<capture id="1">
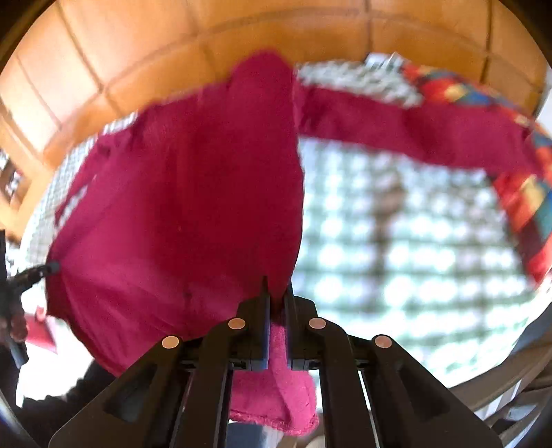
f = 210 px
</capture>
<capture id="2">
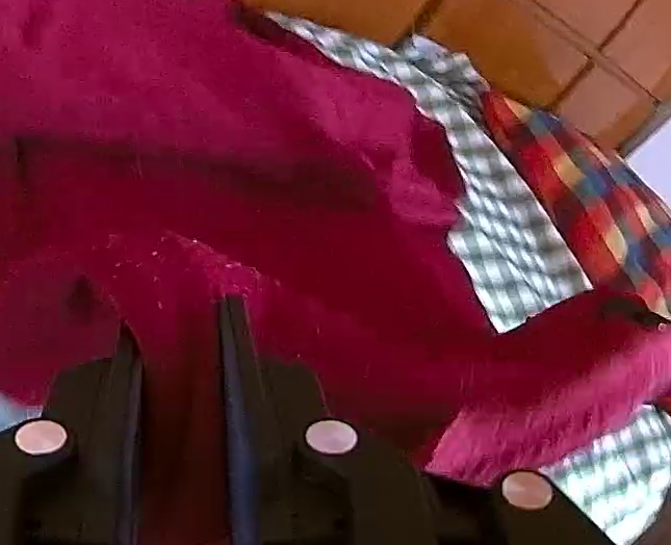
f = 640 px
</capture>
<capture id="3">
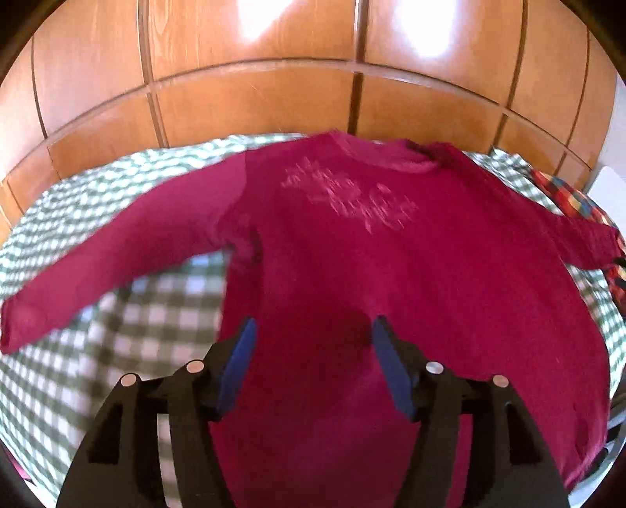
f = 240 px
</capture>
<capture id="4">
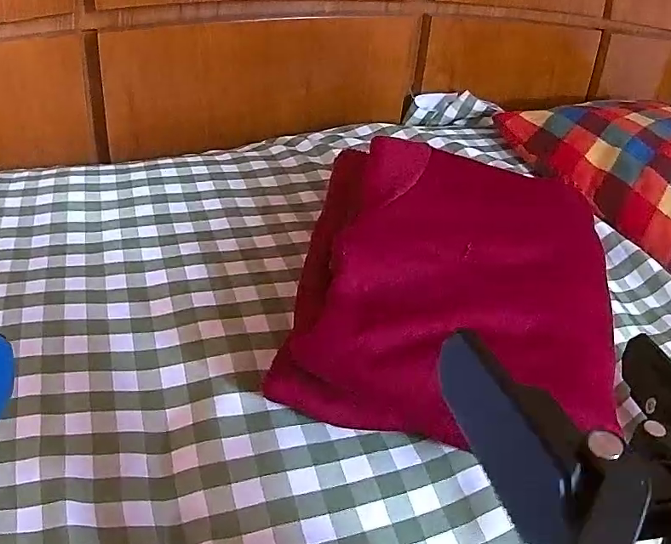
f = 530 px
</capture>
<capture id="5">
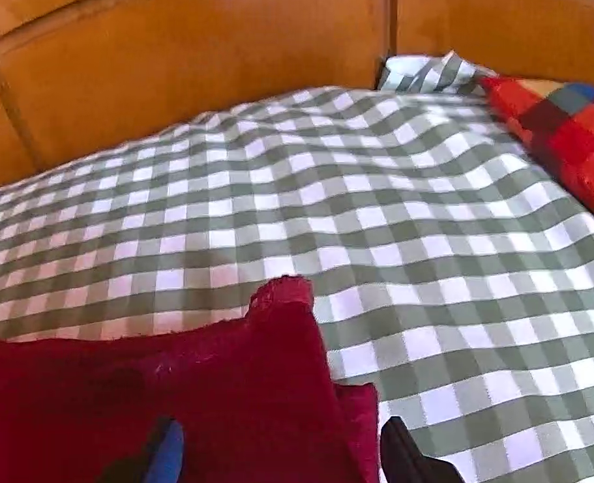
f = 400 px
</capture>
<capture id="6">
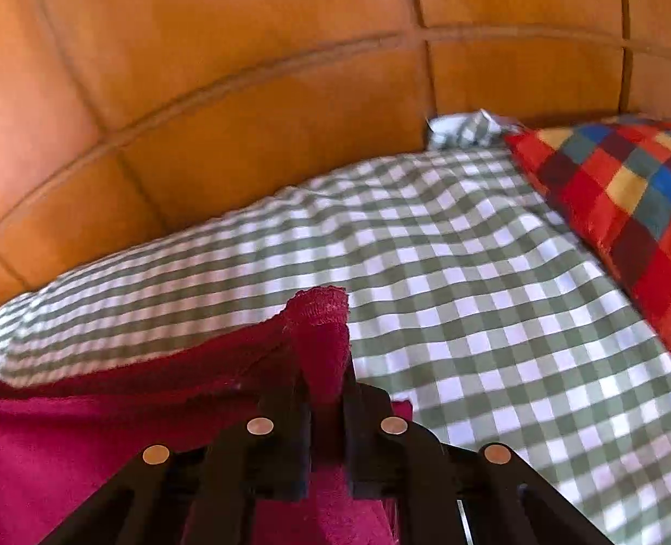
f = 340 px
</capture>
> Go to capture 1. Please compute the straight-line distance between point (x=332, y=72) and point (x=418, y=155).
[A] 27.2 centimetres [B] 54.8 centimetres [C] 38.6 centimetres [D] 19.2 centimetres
[A] 27.2 centimetres
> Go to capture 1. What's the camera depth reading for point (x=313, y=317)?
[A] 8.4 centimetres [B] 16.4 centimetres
[A] 8.4 centimetres
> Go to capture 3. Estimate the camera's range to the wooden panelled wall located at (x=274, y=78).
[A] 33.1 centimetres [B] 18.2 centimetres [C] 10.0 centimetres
[A] 33.1 centimetres
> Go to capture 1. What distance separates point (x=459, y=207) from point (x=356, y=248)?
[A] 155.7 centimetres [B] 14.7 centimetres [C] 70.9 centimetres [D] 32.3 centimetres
[B] 14.7 centimetres
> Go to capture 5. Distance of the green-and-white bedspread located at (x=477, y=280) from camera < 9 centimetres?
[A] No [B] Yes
[A] No
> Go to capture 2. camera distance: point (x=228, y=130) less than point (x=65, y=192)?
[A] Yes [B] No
[B] No
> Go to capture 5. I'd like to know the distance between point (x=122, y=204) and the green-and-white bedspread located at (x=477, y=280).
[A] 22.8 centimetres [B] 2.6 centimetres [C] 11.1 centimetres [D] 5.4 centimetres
[A] 22.8 centimetres
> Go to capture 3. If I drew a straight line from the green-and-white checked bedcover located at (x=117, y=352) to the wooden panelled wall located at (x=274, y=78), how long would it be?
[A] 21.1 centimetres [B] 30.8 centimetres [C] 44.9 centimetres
[C] 44.9 centimetres
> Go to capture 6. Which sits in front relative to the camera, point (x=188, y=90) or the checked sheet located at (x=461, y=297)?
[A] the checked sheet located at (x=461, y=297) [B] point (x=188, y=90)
[A] the checked sheet located at (x=461, y=297)
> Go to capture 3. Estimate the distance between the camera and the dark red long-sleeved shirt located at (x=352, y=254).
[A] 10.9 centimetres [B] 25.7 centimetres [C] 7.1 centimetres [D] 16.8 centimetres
[D] 16.8 centimetres
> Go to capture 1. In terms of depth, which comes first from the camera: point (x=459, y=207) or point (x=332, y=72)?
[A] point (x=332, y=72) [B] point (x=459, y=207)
[B] point (x=459, y=207)
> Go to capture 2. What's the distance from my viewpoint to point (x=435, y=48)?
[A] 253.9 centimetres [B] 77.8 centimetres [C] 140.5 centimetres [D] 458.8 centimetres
[B] 77.8 centimetres
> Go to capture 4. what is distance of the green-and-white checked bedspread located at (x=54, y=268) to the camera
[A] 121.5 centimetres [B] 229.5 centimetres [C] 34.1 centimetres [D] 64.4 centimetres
[C] 34.1 centimetres
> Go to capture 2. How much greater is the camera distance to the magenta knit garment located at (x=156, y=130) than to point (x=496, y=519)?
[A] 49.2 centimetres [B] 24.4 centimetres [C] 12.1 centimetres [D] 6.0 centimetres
[B] 24.4 centimetres
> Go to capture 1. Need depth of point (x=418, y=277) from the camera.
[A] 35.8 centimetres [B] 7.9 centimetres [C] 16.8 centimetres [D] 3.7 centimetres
[C] 16.8 centimetres
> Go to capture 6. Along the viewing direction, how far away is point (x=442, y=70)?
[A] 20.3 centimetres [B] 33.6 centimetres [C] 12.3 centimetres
[B] 33.6 centimetres
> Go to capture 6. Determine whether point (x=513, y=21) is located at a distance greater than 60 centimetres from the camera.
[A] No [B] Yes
[A] No
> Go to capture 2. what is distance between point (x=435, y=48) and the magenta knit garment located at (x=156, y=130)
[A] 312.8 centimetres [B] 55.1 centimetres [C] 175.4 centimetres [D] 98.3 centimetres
[B] 55.1 centimetres
